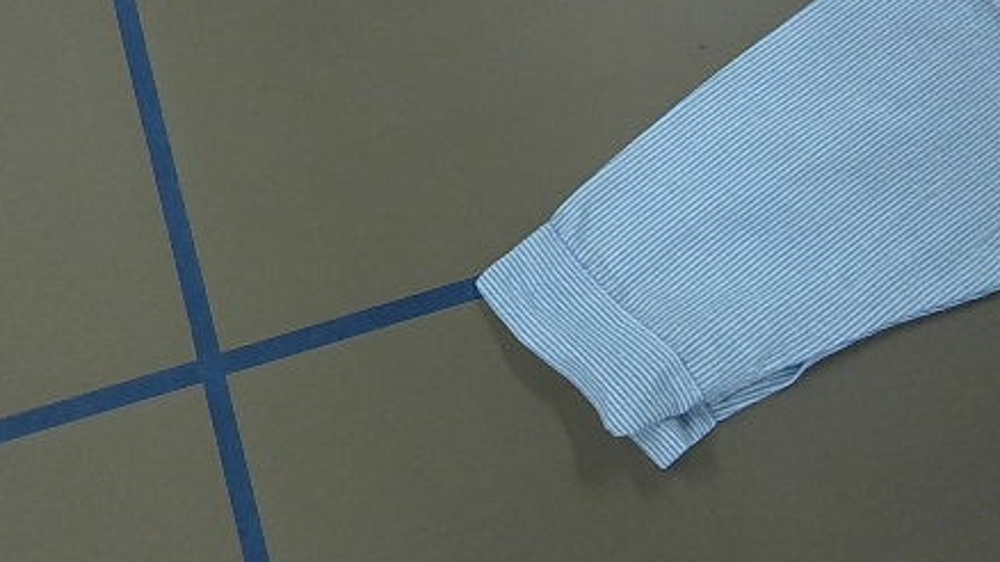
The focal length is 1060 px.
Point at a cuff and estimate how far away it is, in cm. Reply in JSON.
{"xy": [549, 300], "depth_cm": 47.1}
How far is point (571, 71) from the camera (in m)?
0.503
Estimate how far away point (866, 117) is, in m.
0.500
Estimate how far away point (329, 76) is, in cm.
49.8
